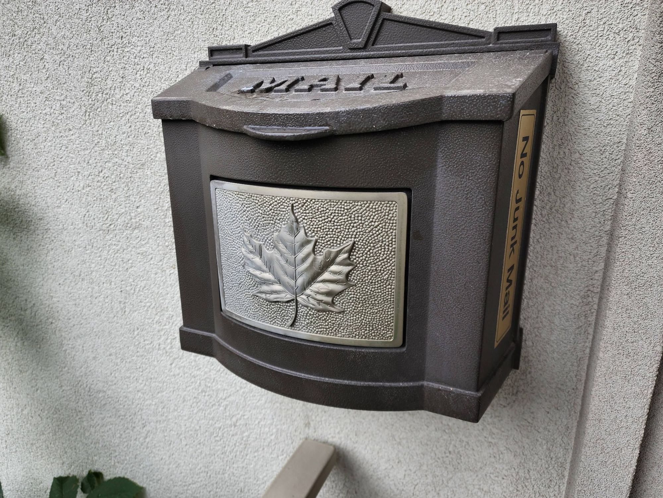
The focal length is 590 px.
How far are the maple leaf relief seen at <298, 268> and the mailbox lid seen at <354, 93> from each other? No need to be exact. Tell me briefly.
18 cm

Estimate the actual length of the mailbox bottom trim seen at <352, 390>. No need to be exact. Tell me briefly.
It's about 33 cm long.

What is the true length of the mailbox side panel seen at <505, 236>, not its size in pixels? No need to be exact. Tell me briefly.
About 31 cm, I think.

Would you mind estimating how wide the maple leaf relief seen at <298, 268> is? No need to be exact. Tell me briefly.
12 cm

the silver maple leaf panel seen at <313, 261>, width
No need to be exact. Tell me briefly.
Looks like 20 cm.

